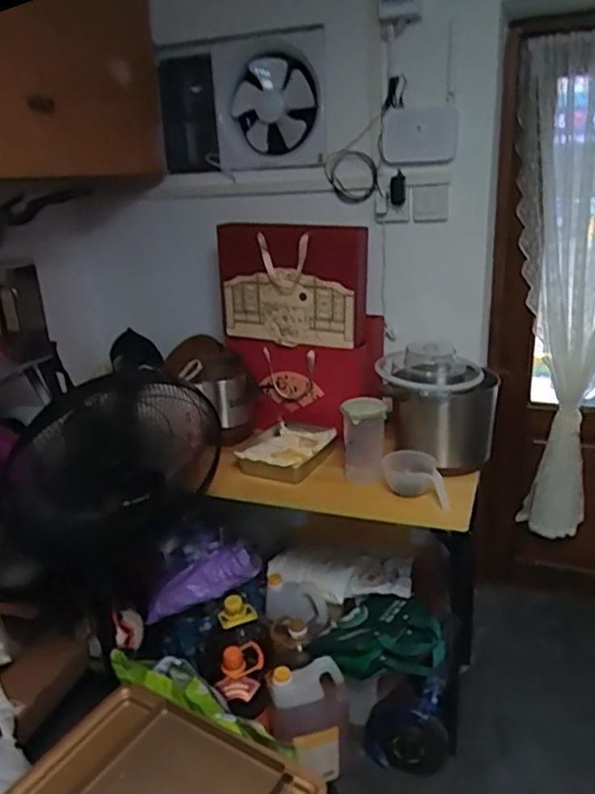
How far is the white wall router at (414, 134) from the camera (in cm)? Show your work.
Edge pixels: (381, 134), (458, 134)
True span ≈ 19.1 cm
Span in pixels = 458 - 381 = 77 px
Focal length ≈ 620 px
Depth = focal length · true span / span in pixels = 620 · 19.1 / 77 = 153.8 cm
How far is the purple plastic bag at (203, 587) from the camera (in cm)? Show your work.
Edge pixels: (146, 623), (259, 556)
True span ≈ 37.8 cm
Span in pixels = √((259 - 146)² + (623 - 556)²) = 131 px
Depth = focal length · true span / span in pixels = 620 · 37.8 / 131 = 178.9 cm
